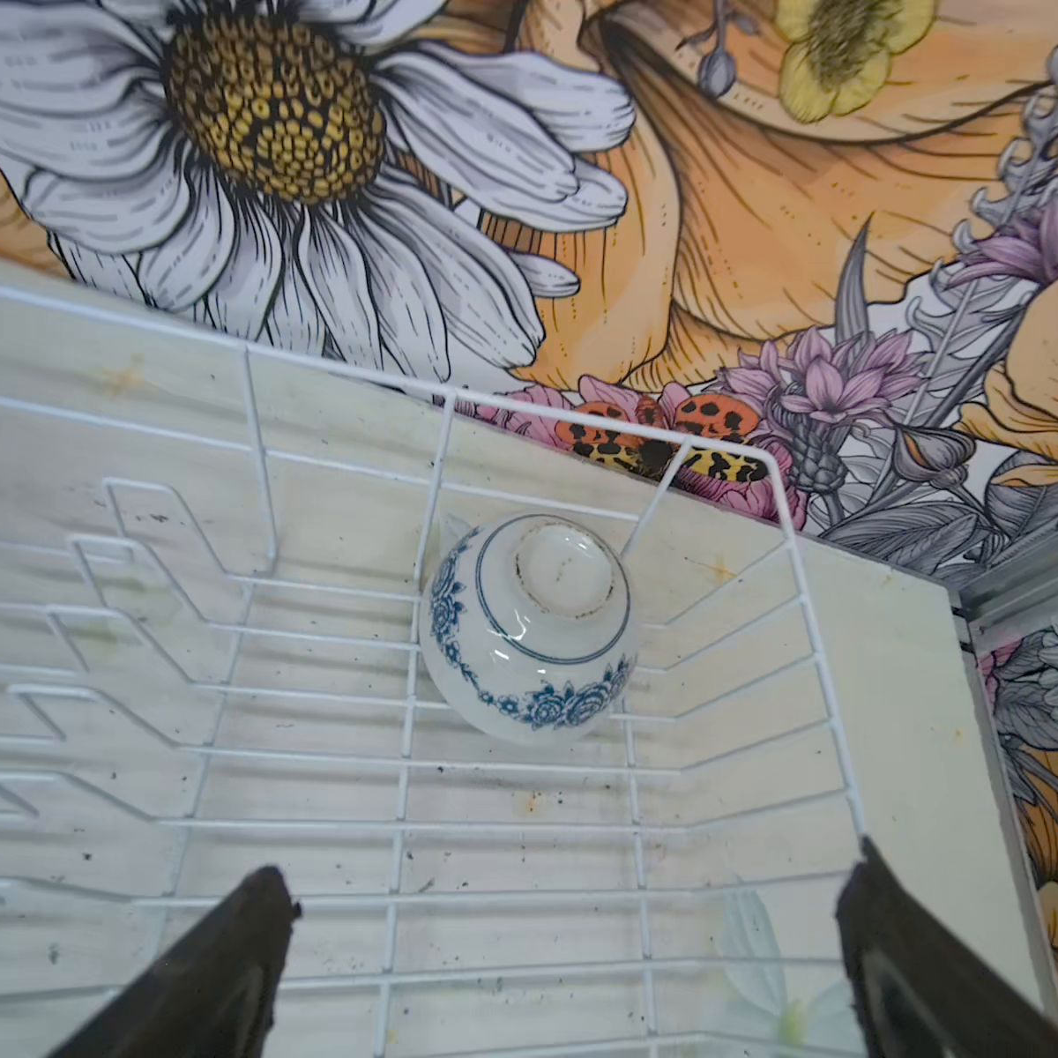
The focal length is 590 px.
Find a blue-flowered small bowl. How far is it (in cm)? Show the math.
Location: (527, 627)
Opposite edges: (427, 629), (629, 629)
Size in pixels = 629 − 427 = 202 px
Real size ≈ 9.3 cm
Depth = focal length × real size ÷ size in pixels = 590 × 9.3 ÷ 202 = 27.2 cm
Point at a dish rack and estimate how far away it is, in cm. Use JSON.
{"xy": [402, 827], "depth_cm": 27.2}
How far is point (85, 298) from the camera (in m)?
0.35
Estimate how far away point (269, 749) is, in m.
0.27
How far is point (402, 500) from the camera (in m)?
0.35
